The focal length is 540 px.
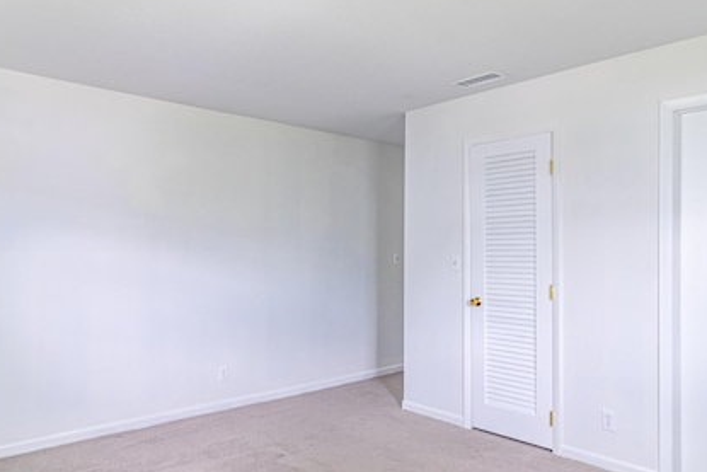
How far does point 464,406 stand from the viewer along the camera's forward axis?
4.04 m

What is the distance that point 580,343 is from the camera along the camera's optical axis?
3.38m

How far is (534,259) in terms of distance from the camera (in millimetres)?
3655

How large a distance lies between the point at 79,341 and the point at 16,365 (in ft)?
1.29

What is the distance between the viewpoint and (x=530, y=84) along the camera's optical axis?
3661 mm

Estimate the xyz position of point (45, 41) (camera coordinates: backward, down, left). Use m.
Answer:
(-3.00, -1.08, 1.71)

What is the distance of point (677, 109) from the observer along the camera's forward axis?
301 centimetres

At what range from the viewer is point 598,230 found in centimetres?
330

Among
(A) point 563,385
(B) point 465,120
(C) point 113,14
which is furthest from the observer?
(B) point 465,120

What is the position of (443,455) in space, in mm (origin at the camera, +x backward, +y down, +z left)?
(-3450, 1418, -586)

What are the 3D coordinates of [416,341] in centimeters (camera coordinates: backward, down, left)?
(-446, 88, -53)

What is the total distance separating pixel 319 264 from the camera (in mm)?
5204

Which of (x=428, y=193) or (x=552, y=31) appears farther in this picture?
(x=428, y=193)

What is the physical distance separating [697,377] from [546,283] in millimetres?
994

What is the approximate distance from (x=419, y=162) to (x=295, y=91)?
121 centimetres

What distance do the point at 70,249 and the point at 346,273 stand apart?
2.55 m

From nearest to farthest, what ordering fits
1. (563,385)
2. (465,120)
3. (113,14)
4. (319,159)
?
(113,14) → (563,385) → (465,120) → (319,159)

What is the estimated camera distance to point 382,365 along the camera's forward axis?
575cm

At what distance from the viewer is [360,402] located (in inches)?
184

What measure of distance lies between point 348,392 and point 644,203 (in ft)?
10.1

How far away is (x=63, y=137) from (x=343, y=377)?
10.7 ft

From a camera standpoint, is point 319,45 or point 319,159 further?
point 319,159

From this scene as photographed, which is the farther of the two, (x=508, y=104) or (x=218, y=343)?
(x=218, y=343)
